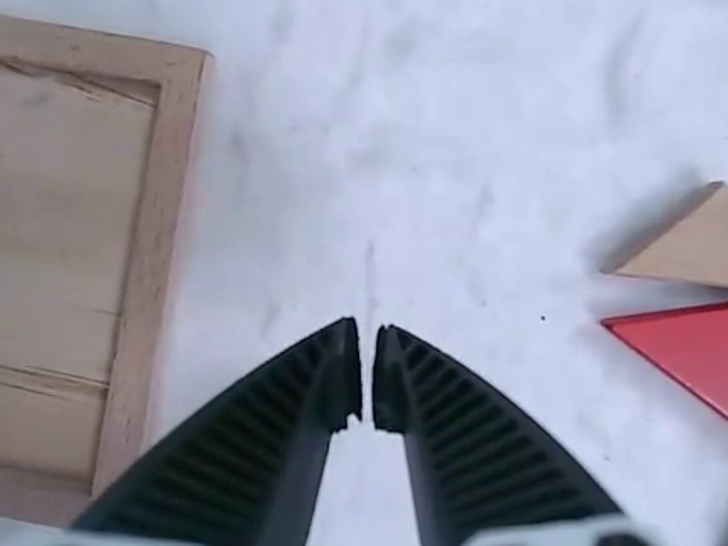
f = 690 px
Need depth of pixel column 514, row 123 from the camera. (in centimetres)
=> 16.4cm
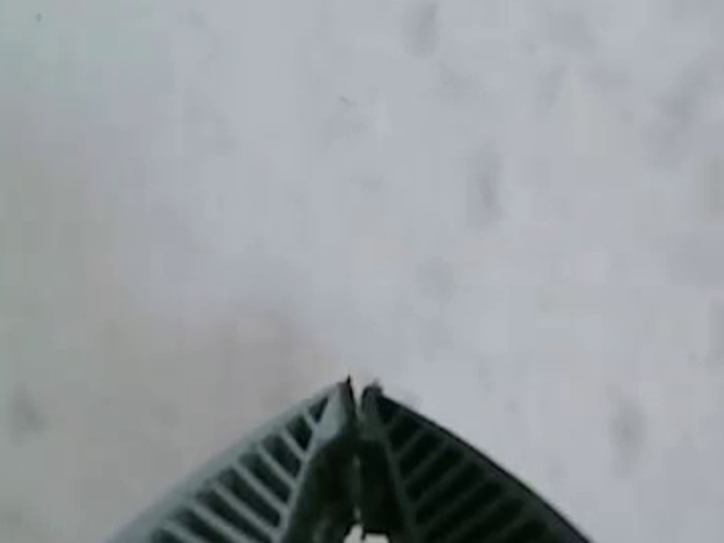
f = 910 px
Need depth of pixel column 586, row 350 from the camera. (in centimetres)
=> 14.4cm
